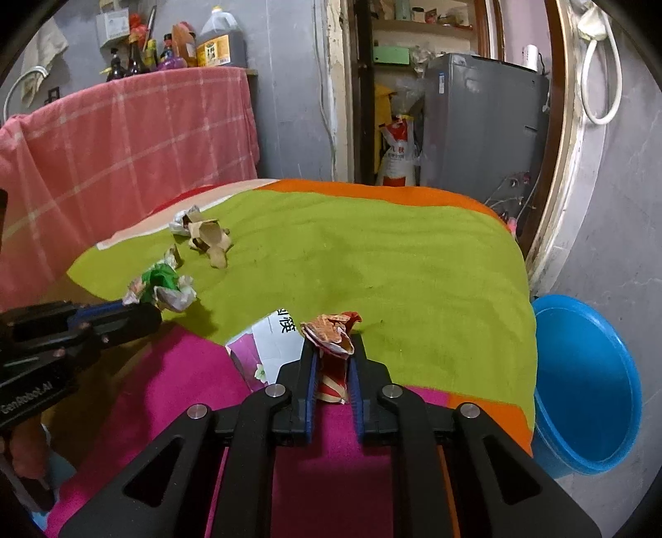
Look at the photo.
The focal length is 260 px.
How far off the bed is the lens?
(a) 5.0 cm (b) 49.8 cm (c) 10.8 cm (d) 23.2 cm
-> c
